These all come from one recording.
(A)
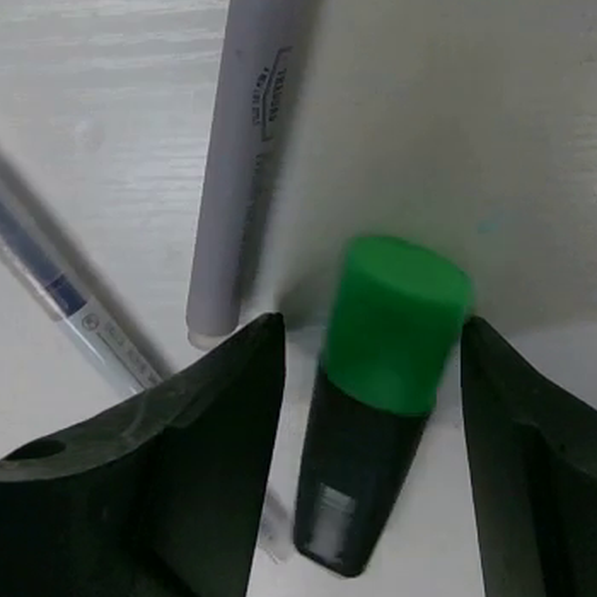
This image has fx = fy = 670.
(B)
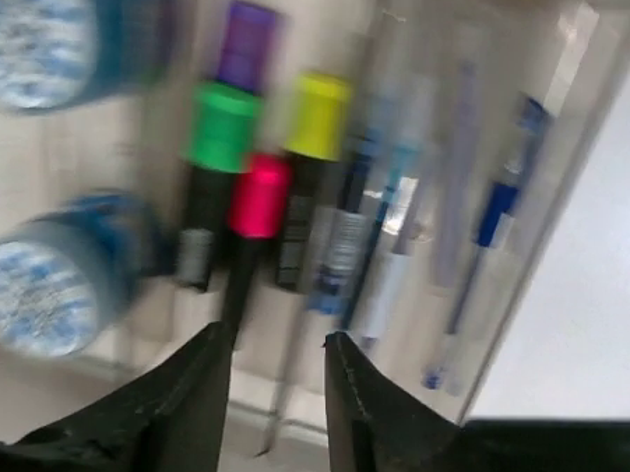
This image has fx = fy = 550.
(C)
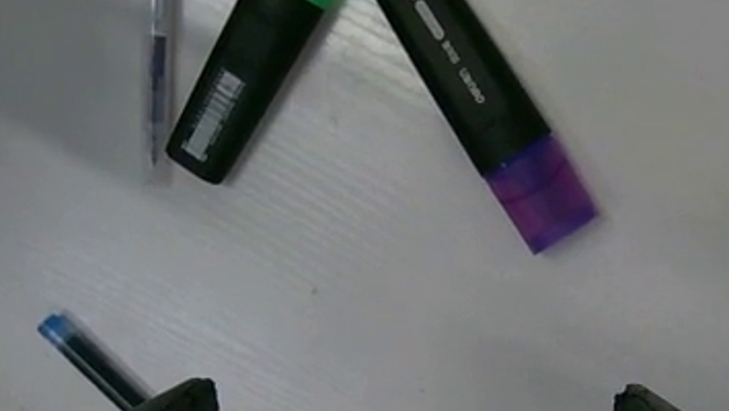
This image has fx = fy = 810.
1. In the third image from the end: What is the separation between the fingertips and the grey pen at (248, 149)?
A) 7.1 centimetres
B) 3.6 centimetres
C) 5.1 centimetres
C
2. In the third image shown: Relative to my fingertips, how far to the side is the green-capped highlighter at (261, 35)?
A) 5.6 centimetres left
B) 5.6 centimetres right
A
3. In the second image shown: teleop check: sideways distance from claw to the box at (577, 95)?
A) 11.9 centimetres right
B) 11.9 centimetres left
A
